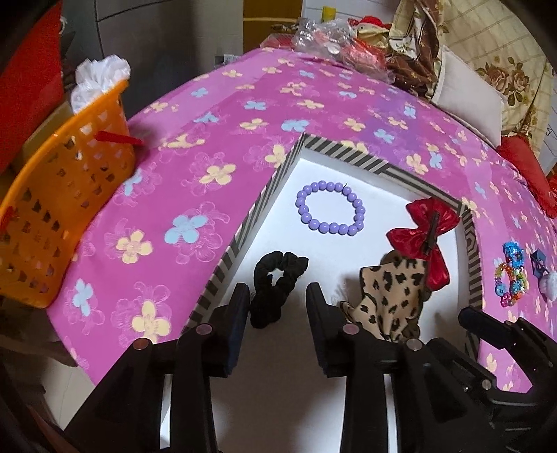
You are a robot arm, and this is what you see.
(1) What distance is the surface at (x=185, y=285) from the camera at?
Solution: Approx. 6.3 in.
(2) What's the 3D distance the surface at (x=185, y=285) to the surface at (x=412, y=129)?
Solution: Approx. 18.0 in.
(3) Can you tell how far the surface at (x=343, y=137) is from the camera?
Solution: Approx. 10.9 in.
